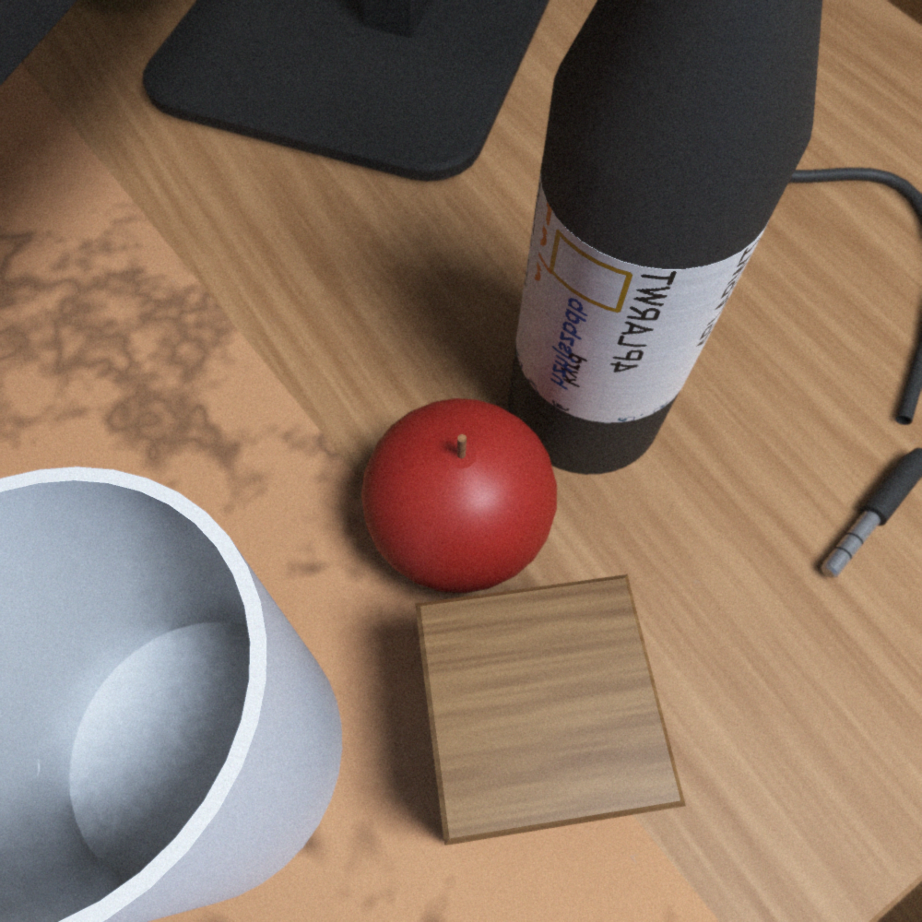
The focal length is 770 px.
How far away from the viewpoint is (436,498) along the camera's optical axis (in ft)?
0.72

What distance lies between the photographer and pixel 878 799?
23.9 centimetres

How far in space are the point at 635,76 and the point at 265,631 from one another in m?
0.13

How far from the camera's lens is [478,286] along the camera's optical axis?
0.33 metres

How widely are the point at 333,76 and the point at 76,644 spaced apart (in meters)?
0.28

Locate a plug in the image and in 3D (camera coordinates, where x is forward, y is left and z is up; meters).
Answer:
(876, 510), at (0.273, -0.148, -0.018)

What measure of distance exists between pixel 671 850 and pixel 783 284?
23.0 cm

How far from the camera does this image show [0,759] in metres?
0.20

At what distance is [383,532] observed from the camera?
230 mm

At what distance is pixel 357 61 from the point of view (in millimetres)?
373

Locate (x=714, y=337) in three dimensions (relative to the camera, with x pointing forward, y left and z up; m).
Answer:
(0.316, -0.104, 0.051)

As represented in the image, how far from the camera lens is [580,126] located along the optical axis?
167 millimetres

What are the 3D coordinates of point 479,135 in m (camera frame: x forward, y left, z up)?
(0.352, -0.009, 0.150)

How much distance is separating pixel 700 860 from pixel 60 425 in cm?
26.7

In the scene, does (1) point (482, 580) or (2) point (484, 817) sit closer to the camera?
(2) point (484, 817)

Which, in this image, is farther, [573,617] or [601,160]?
[573,617]

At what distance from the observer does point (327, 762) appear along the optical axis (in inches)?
8.43

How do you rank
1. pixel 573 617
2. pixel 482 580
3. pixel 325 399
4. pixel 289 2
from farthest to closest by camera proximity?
1. pixel 289 2
2. pixel 325 399
3. pixel 482 580
4. pixel 573 617
